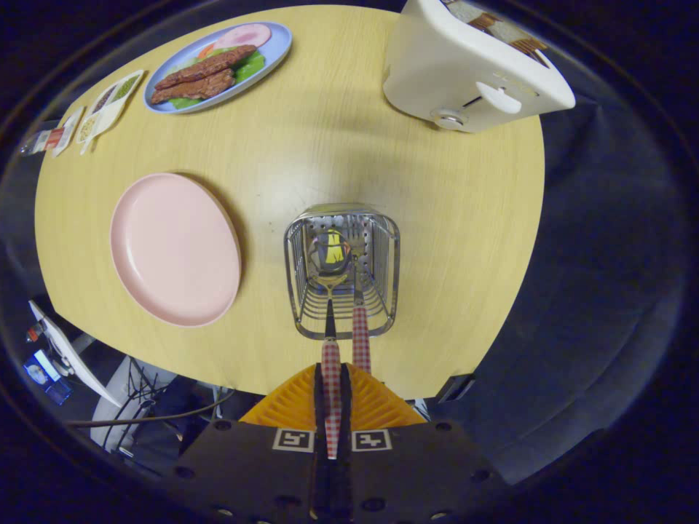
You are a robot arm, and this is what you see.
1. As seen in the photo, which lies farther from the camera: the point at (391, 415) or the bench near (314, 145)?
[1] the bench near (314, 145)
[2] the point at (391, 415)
1
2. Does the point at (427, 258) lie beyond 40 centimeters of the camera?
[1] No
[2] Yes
1
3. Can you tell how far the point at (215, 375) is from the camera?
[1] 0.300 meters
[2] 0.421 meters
1
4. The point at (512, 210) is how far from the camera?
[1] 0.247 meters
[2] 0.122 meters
1
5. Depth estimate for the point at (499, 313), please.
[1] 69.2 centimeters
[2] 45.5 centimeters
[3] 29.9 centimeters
3
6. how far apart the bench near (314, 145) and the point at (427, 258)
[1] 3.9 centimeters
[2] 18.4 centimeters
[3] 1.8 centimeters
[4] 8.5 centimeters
2
